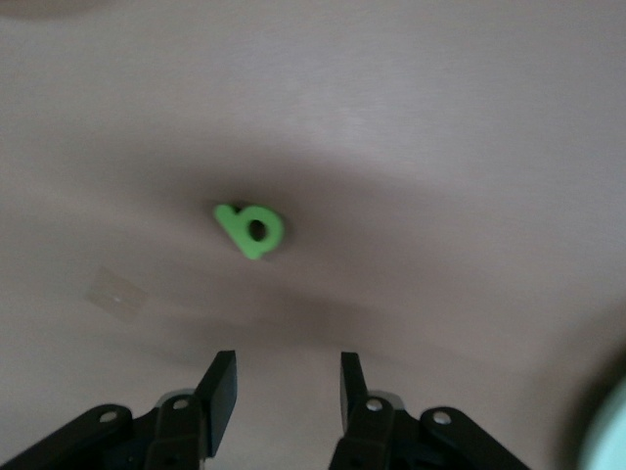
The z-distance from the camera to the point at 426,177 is 192 millimeters.
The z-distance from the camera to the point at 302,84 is 183 millimeters.
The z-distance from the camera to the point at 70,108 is 186 millimeters.
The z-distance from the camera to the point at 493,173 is 192 millimeters.
